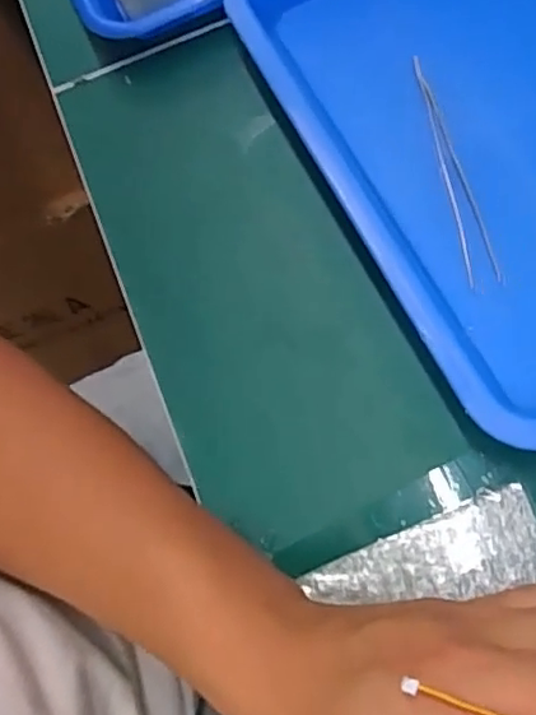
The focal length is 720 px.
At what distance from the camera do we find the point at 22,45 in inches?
22.32

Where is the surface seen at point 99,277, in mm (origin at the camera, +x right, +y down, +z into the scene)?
(-208, -107, 963)

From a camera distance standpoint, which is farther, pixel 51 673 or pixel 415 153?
pixel 415 153

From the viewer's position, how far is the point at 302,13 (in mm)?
433

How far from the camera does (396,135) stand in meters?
0.479

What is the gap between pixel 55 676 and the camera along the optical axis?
1.109ft

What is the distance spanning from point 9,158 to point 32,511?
424mm

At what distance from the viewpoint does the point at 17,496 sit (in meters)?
0.321

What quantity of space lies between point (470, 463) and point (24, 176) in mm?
509

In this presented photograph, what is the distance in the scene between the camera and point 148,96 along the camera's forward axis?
43.4 centimetres

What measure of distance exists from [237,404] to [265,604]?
143 mm

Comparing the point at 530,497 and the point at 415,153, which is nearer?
the point at 530,497

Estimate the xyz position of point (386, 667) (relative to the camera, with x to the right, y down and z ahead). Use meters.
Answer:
(0.040, 0.100, 0.241)

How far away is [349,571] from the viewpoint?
32.2 cm

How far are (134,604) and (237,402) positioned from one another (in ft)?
0.435

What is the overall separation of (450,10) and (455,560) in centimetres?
34.5

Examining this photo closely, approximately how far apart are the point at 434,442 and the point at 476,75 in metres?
0.275

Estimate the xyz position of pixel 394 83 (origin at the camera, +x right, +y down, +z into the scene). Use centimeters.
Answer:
(8.7, -18.8, 46.8)

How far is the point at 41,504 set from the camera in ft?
1.050

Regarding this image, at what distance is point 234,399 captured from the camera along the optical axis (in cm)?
41.5
